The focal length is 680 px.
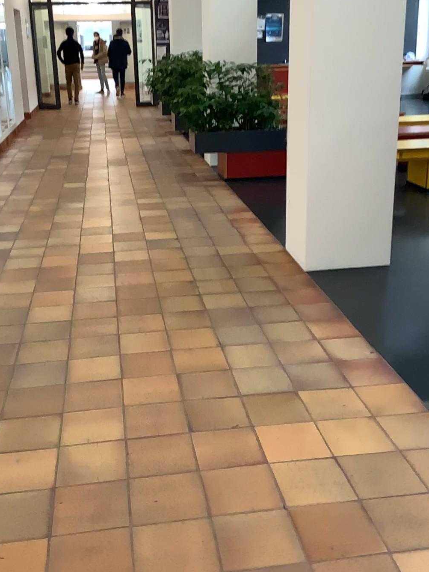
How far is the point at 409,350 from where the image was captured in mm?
3408

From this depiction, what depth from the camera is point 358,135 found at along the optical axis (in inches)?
168

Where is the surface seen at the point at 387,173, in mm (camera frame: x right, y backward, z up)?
(1126, -4424, 731)

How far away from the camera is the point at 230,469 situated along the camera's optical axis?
8.21ft

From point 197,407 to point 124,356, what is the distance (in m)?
0.60

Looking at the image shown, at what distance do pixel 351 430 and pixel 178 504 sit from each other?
2.59ft

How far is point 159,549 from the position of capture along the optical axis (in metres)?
2.12

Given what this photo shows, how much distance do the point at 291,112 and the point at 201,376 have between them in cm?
191

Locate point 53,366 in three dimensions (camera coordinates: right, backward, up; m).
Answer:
(-0.76, -3.26, -0.38)

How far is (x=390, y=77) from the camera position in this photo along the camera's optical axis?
13.8ft

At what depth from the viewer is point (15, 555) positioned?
2.10 m

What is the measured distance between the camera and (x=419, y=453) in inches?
101

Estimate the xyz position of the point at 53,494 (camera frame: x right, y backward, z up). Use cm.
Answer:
(-55, -237, -71)

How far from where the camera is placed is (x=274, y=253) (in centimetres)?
485

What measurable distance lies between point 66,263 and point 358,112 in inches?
85.8

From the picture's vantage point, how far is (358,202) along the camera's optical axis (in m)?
4.43

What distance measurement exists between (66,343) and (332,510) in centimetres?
172

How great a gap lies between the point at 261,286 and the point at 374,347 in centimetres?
99
